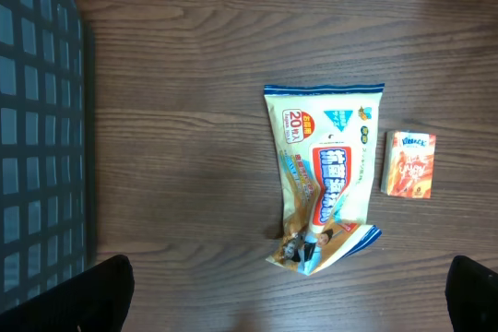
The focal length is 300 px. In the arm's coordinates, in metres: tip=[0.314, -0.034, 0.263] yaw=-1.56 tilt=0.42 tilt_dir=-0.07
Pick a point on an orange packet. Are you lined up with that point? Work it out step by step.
Orange packet: at (407, 179)
Spot straight below the gripper: (274, 186)
Error right in the image ≈ 0.149 m
Error up in the image ≈ 0.012 m
Image right, in the arm's axes = (cos(yaw), sin(yaw)) = (cos(-1.56), sin(-1.56)) = (0.011, -1.000)
Image up, in the arm's axes = (-sin(yaw), cos(yaw)) = (1.000, 0.011)
Move = error right · image right + error up · image up = 0.149 · (0.011, -1.000) + 0.012 · (1.000, 0.011) = (0.014, -0.149) m
Goal = tip + move = (0.314, -0.034) + (0.014, -0.149) = (0.328, -0.183) m
Length of the move = √(0.014² + (-0.149)²) = 0.150 m
Lined up (within 0.02 m)? 0.150 ≥ 0.02, so no
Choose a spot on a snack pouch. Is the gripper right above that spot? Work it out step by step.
Snack pouch: at (323, 115)
Spot straight below the gripper: (274, 186)
Error right in the image ≈ 0.051 m
Error up in the image ≈ 0.081 m
Image right, in the arm's axes = (cos(yaw), sin(yaw)) = (cos(-1.56), sin(-1.56)) = (0.011, -1.000)
Image up, in the arm's axes = (-sin(yaw), cos(yaw)) = (1.000, 0.011)
Move = error right · image right + error up · image up = 0.051 · (0.011, -1.000) + 0.081 · (1.000, 0.011) = (0.082, -0.050) m
Goal = tip + move = (0.314, -0.034) + (0.082, -0.050) = (0.396, -0.084) m
Length of the move = √(0.082² + (-0.050)²) = 0.096 m
Lined up (within 0.02 m)? 0.096 ≥ 0.02, so no
